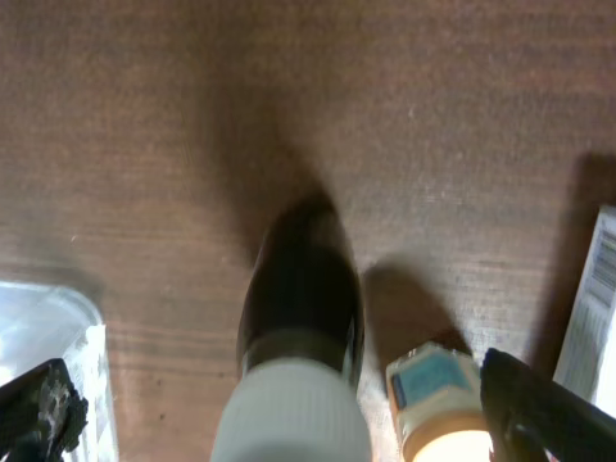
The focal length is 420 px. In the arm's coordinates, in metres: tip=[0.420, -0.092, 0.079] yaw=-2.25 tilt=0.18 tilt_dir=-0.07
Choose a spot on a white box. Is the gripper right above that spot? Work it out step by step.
White box: pixel (615, 366)
Going straight down, the gripper lands at: (258, 382)
Gap right in the image ≈ 0.120 m
Gap up in the image ≈ -0.026 m (as if seen from straight overhead; perspective puts the point's pixel above the landing spot)
Image right, in the arm's axes = (cos(yaw), sin(yaw)) = (cos(-2.25), sin(-2.25)) = (-0.628, -0.778)
Image up, in the arm's axes = (-sin(yaw), cos(yaw)) = (0.778, -0.628)
Move = gap right × image right + gap up × image up = 0.120 × (-0.628, -0.778) + (-0.026) × (0.778, -0.628) = (-0.096, -0.077) m
Goal = tip + move = (0.420, -0.092) + (-0.096, -0.077) = (0.324, -0.169) m
Length of the move = √((-0.096)² + (-0.077)²) = 0.123 m
Lined up (within 0.02 m)? 0.123 ≥ 0.02, so no
